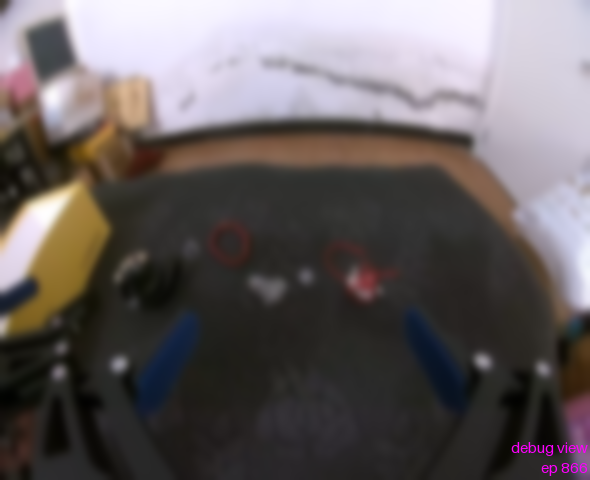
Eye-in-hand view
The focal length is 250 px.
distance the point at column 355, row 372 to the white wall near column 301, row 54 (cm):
149.3
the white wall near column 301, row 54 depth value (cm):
112.8
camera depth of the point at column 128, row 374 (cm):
5.9
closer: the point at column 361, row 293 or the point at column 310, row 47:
point at column 361, row 293
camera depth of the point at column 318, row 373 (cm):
20.7
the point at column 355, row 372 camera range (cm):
20.4
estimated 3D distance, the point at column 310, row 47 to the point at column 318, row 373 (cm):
149.6
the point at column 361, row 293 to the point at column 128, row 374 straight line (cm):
22.5
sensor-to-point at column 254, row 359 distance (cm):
21.8
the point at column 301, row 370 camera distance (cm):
21.0
